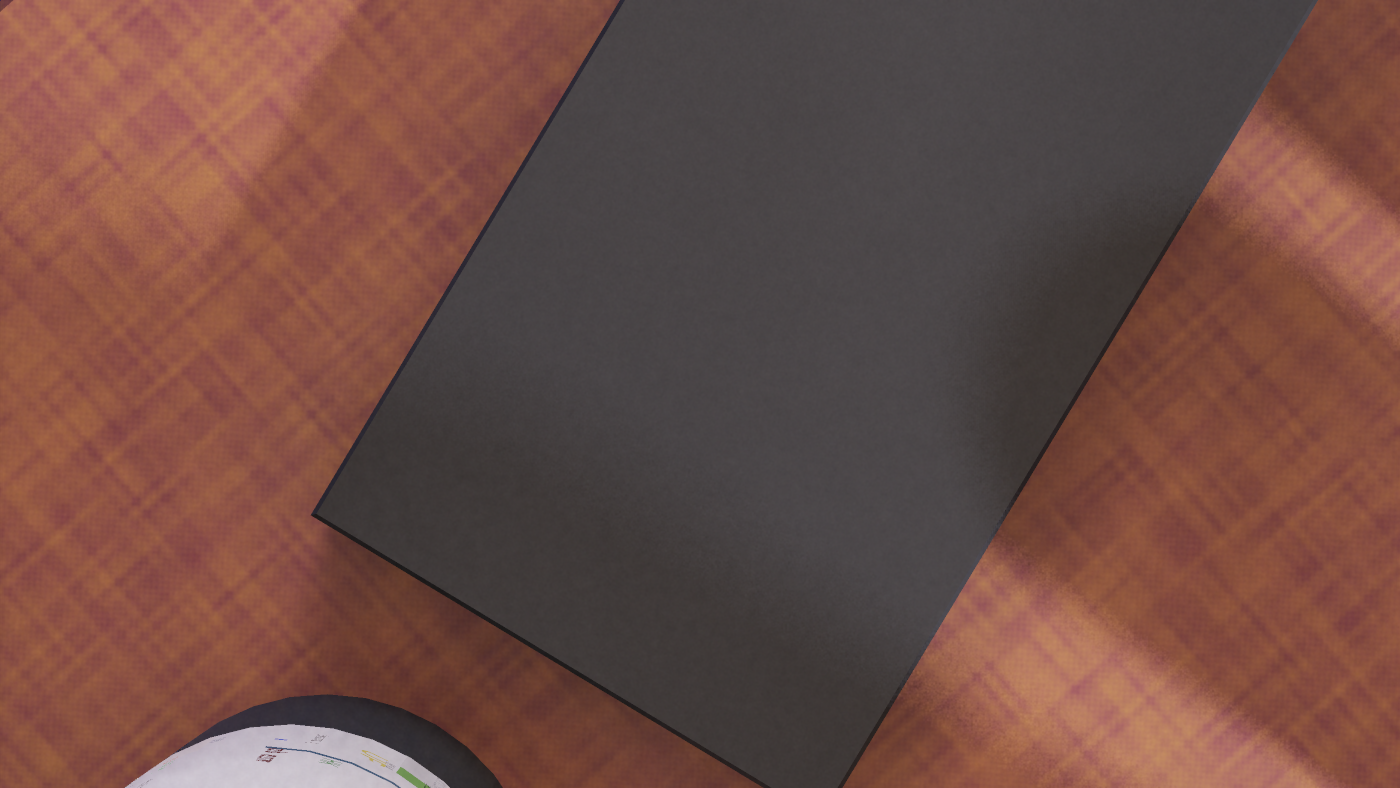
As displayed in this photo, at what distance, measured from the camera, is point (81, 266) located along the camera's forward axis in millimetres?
463

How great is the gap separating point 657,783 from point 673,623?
0.132 feet

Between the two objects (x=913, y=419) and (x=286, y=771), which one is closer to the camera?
(x=286, y=771)

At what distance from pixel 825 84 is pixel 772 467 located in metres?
0.063

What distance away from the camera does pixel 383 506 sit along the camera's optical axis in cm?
43.7

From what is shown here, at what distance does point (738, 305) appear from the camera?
0.436 meters

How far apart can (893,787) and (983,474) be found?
63 millimetres

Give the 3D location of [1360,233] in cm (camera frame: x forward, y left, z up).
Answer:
(46.2, -11.5, 2.8)

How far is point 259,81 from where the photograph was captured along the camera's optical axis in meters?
0.462

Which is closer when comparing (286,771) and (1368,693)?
(286,771)

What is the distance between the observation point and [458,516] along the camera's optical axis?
43.7 cm

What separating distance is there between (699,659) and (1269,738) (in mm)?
104

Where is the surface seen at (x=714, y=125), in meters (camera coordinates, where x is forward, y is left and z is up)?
(0.436, -0.002, 0.044)

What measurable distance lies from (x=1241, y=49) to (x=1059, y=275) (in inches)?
1.87

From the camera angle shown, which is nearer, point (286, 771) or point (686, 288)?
point (286, 771)

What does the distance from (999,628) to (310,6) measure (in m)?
0.162

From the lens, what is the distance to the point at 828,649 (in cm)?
43.7

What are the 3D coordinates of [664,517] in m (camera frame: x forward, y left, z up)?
(0.437, 0.006, -0.020)

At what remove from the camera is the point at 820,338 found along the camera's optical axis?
1.431ft

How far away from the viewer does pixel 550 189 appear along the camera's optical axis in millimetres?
436

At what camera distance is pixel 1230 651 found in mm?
463
